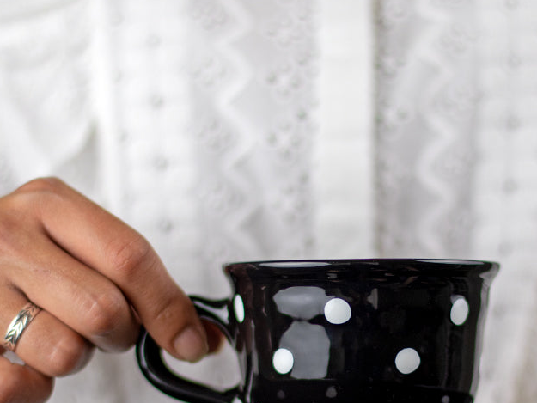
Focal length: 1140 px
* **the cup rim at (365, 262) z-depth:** 39.7 centimetres
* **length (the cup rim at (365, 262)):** 9.8 centimetres
